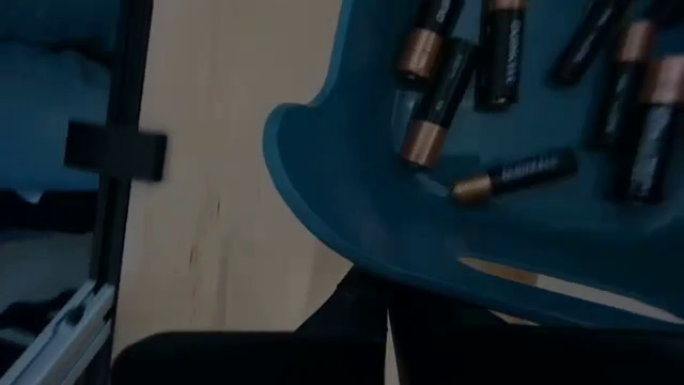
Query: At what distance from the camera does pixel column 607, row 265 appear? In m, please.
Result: 0.118m.
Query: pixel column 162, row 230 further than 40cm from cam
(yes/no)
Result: No.
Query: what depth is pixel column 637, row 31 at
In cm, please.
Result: 11.9cm.
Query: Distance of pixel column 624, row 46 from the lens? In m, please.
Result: 0.121m.
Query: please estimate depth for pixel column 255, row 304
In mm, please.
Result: 163mm.
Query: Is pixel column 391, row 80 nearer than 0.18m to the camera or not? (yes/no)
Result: Yes.
